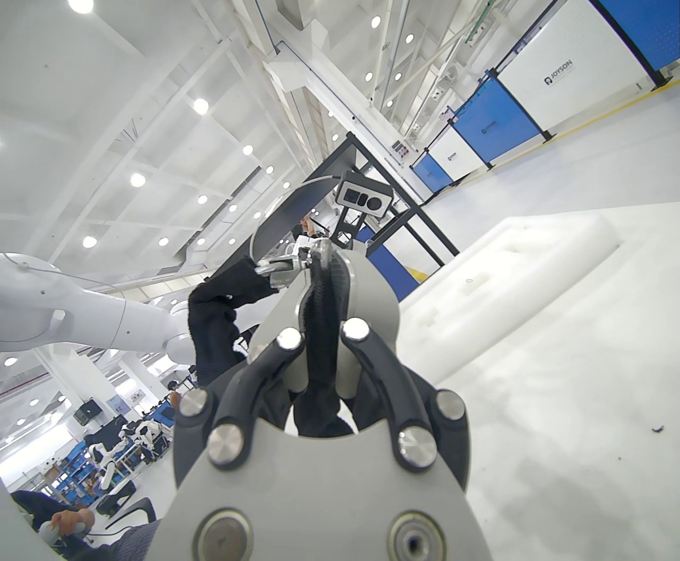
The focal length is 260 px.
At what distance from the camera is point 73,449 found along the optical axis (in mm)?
4146

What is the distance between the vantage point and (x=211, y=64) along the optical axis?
134.84 inches

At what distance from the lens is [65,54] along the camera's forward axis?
87.20 inches

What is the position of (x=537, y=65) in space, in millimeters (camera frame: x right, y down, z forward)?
(2252, -2163, 2437)

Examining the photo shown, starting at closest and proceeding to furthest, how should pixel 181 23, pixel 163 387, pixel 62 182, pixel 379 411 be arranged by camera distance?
pixel 379 411
pixel 181 23
pixel 62 182
pixel 163 387

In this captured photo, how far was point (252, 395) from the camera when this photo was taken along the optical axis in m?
0.070

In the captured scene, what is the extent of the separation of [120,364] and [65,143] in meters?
4.771

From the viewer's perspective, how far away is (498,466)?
0.195 m

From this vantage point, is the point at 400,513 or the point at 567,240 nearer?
the point at 400,513

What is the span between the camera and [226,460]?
54 mm

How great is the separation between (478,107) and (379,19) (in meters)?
2.580

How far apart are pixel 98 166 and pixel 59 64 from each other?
140.4cm

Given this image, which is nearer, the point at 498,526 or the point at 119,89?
the point at 498,526

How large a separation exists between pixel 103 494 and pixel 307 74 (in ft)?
24.238

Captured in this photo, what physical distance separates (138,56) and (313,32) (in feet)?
7.731

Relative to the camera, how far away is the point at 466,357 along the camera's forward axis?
1.019ft

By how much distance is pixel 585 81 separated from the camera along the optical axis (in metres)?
2.160

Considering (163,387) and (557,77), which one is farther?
(163,387)

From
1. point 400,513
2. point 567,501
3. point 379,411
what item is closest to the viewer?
point 400,513

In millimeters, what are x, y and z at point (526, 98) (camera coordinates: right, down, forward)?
(2392, -2033, 2801)

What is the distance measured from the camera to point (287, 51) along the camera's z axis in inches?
144.21

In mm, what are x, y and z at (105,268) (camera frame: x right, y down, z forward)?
(-4470, -20, 5112)

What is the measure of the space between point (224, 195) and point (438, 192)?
489.1 centimetres
